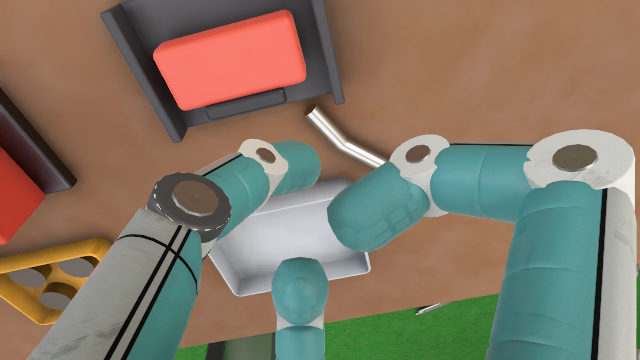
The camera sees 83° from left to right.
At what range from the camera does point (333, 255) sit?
423 millimetres

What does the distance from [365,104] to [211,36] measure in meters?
0.136

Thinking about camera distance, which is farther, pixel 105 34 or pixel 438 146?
pixel 105 34

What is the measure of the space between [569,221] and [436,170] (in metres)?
0.032

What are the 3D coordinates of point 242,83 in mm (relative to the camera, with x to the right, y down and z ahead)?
(-53, -66, 248)

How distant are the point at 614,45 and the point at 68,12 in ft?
1.353

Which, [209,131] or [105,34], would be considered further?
[209,131]

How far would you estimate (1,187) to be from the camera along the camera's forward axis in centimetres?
29.2

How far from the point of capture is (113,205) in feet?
1.196

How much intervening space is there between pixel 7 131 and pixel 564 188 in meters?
0.377

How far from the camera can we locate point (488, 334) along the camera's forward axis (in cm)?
212.3

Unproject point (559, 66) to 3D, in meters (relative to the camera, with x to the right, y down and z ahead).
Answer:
(0.196, -0.093, 0.296)

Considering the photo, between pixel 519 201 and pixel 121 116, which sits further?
pixel 121 116

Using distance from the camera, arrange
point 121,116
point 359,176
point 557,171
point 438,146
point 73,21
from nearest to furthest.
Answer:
point 557,171 < point 438,146 < point 73,21 < point 121,116 < point 359,176

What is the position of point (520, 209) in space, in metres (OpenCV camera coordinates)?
(0.040, 0.006, 0.072)

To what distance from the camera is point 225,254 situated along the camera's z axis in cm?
40.8

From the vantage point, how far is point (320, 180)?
0.357 m

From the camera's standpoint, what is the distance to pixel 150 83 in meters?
0.257

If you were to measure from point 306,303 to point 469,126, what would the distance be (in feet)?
0.897

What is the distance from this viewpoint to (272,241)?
1.323ft

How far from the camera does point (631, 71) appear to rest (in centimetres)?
30.2

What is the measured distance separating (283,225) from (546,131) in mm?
271

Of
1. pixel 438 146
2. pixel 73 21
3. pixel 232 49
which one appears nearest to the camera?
pixel 438 146
